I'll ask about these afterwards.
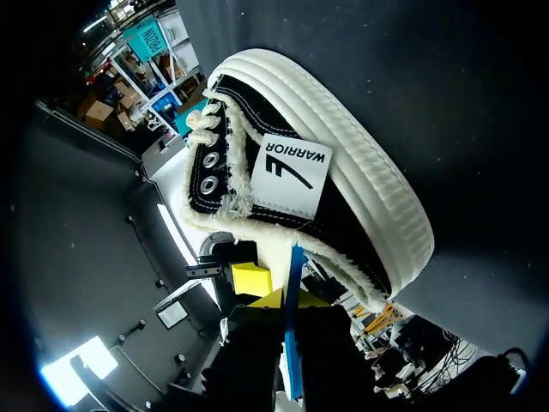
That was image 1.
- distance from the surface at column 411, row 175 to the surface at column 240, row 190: 3 in
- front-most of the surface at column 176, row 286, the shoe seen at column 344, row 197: The shoe seen at column 344, row 197
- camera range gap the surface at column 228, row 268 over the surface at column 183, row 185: 4 in
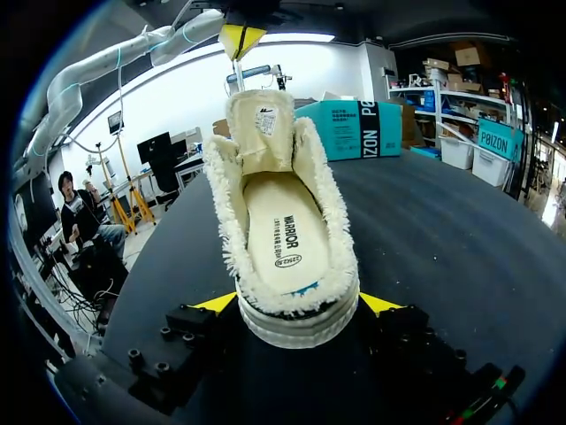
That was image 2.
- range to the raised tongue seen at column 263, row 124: 5 in
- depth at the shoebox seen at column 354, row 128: 15 in
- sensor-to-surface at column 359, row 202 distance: 9 in
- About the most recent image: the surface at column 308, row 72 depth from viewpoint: 97 in
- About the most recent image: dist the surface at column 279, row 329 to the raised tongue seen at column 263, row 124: 6 in
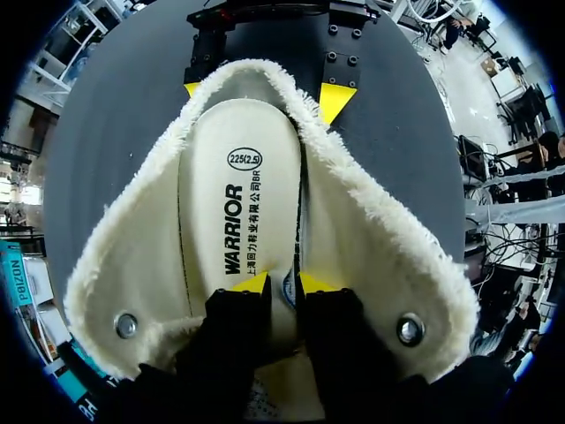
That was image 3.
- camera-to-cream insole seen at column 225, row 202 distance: 3 in
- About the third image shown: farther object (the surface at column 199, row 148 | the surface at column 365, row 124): The surface at column 365, row 124
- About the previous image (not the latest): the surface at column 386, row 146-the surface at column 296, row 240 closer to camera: The surface at column 296, row 240
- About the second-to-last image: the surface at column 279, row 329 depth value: 3 in
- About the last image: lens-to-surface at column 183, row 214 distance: 3 in
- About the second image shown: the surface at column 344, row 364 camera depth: 3 in
